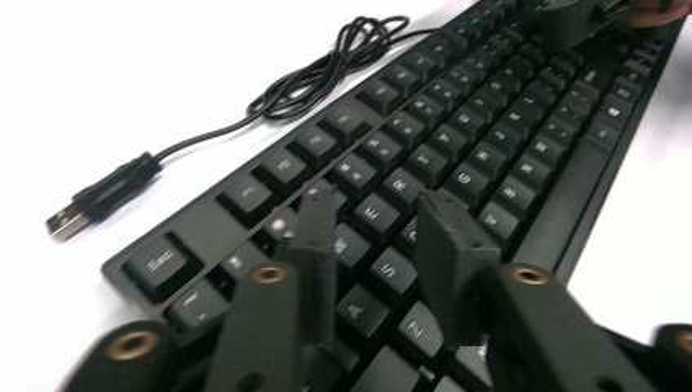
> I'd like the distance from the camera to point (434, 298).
Approximately 8.7 cm.
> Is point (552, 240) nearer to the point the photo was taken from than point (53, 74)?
Yes.
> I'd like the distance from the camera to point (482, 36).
Approximately 22.9 cm.
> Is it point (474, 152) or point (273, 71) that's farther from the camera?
Point (273, 71).
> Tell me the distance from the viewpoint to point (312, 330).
Approximately 7.5 cm.
